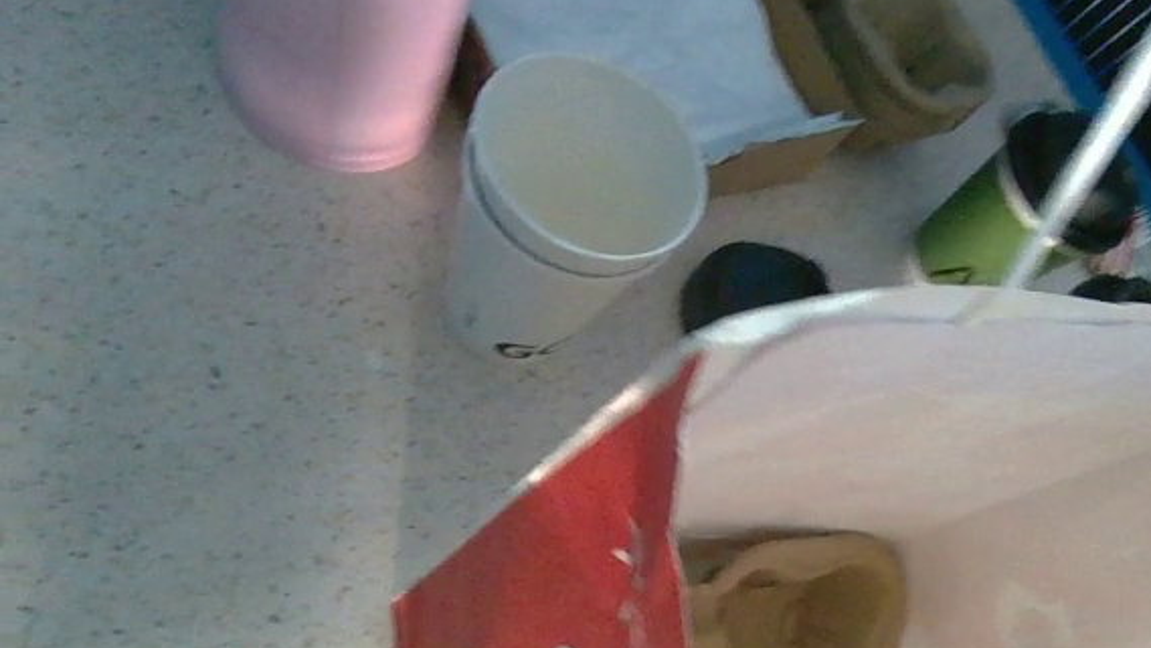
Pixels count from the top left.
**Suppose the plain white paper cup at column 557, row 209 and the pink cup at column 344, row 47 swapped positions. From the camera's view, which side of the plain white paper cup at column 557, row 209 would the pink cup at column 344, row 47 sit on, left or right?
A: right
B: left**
A

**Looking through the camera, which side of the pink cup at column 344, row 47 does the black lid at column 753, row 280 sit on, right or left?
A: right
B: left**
A

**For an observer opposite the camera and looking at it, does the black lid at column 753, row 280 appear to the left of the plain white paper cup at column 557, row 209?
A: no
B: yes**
B

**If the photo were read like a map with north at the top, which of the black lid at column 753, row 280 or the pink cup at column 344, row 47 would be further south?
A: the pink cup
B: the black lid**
B

